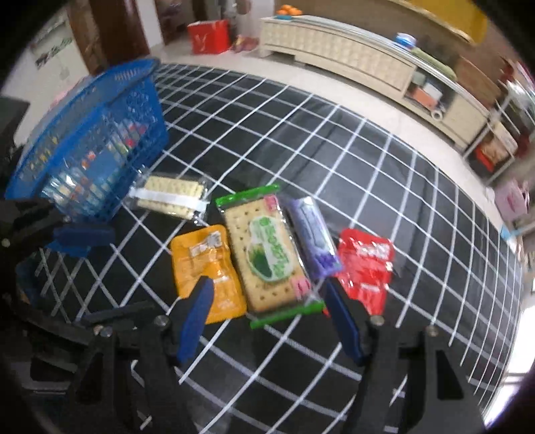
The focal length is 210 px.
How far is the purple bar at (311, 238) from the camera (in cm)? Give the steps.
Real size ≈ 3.1 cm
Endpoints: (297, 243), (329, 232)
Size in the image = √((329 - 297)² + (243 - 232)²) = 34 px
Distance = focal length · real size / size in the image = 210 · 3.1 / 34 = 19.1 cm
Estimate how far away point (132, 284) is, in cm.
18.0
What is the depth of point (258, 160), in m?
0.241
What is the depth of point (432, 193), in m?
0.228
